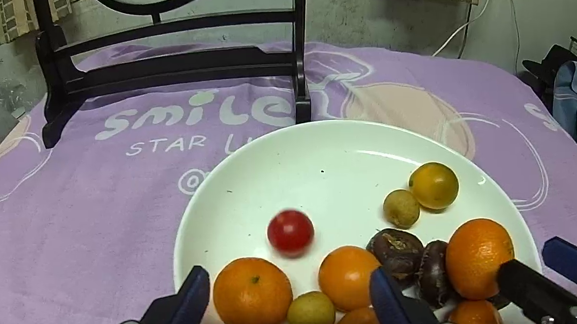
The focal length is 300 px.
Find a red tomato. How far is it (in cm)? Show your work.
Pixel: (289, 231)
Edges: (273, 218), (308, 246)
Size in pixels = √((308 − 273)² + (246 − 218)²) = 45 px
True size ≈ 2.8 cm
Depth = focal length × true size ÷ size in pixels = 300 × 2.8 ÷ 45 = 18.7 cm
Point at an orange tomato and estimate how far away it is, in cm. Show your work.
Pixel: (344, 274)
Edges: (339, 309), (354, 246)
Size in pixels = √((354 − 339)² + (309 − 246)²) = 65 px
True size ≈ 3.6 cm
Depth = focal length × true size ÷ size in pixels = 300 × 3.6 ÷ 65 = 16.6 cm
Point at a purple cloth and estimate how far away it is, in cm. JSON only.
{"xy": [60, 240], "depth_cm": 20.5}
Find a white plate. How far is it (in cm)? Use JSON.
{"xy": [336, 171], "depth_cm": 26.2}
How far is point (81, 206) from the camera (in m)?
0.23
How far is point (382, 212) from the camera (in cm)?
23.3
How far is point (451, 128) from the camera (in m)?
0.30
